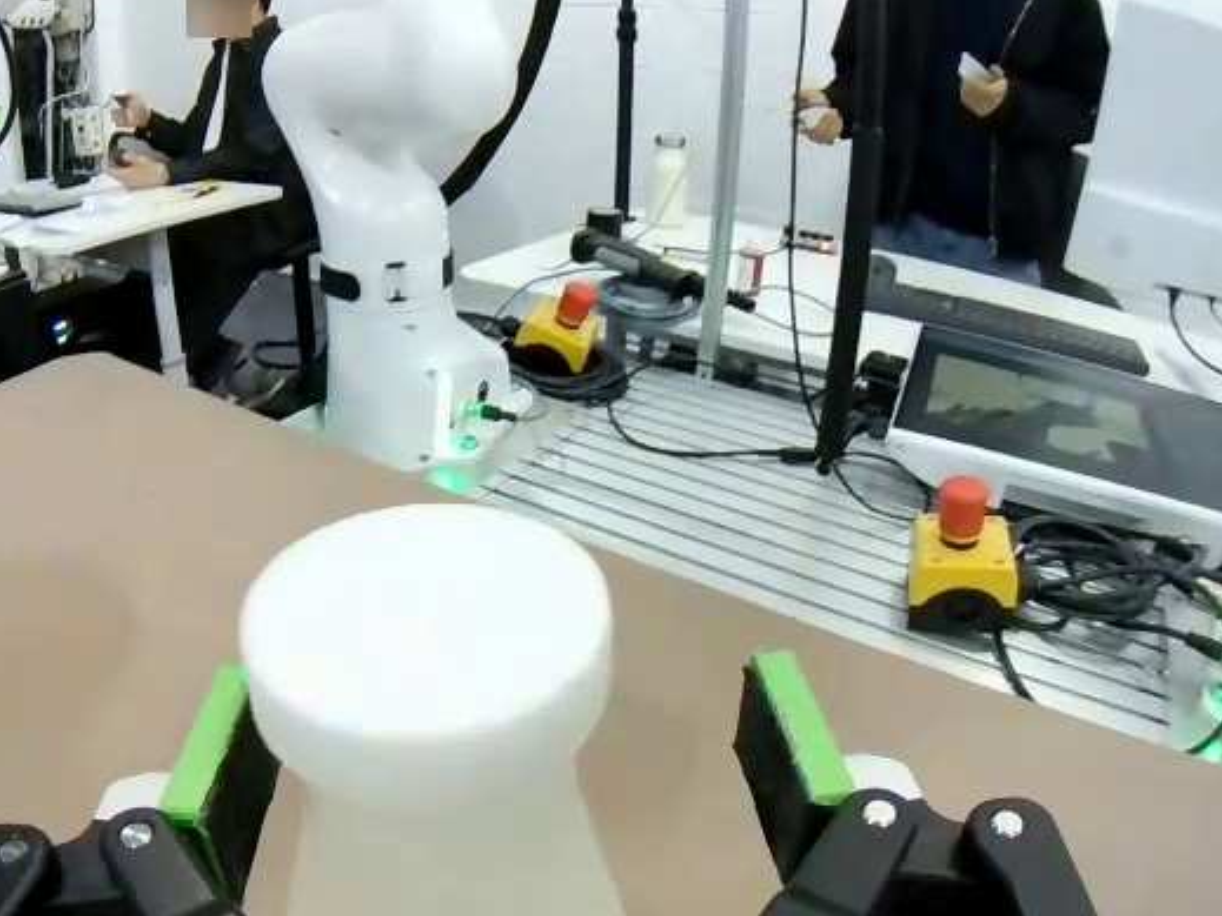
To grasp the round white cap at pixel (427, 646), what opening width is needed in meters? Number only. 0.048
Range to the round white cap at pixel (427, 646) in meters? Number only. 0.108
